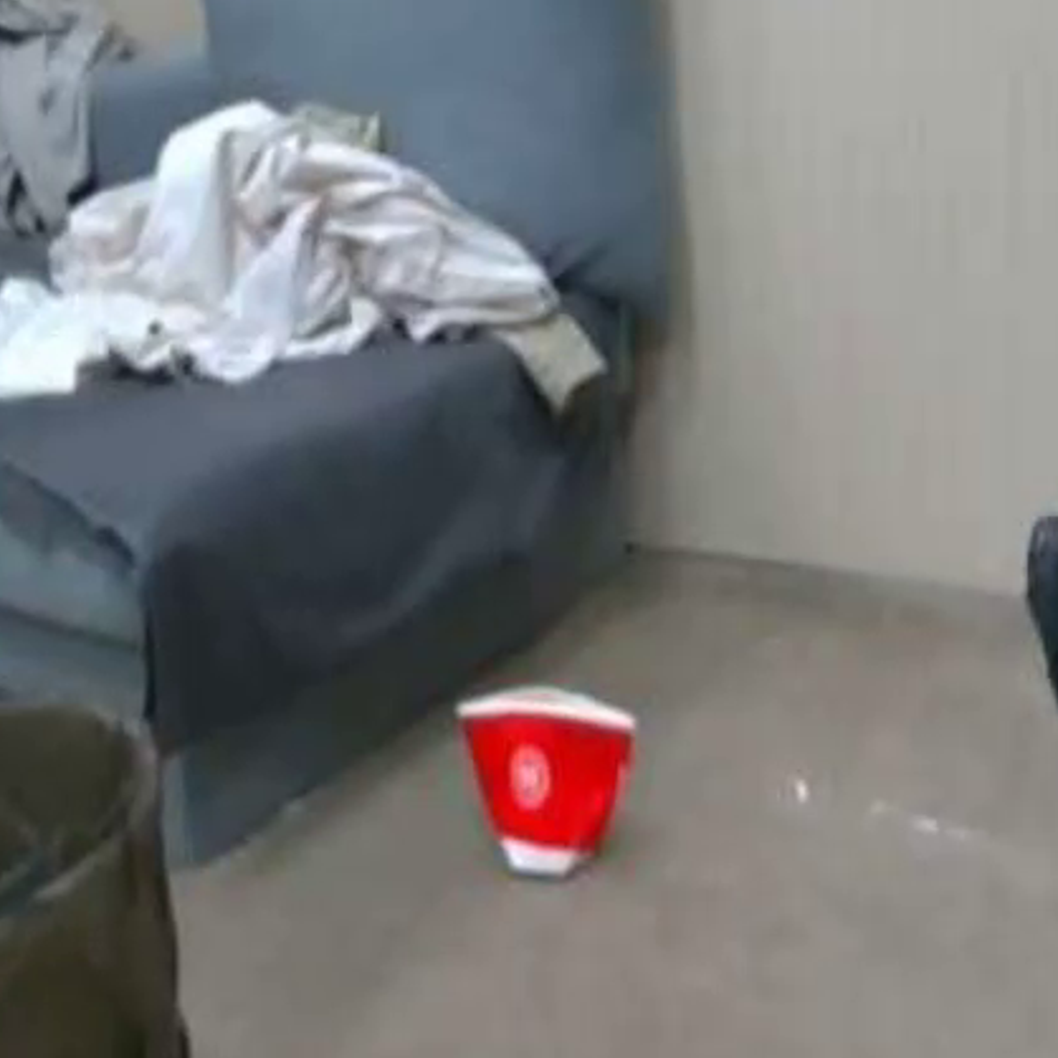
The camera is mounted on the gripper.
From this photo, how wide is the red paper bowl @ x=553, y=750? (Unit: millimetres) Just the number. 125
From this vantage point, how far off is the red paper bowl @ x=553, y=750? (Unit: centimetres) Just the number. 100.7
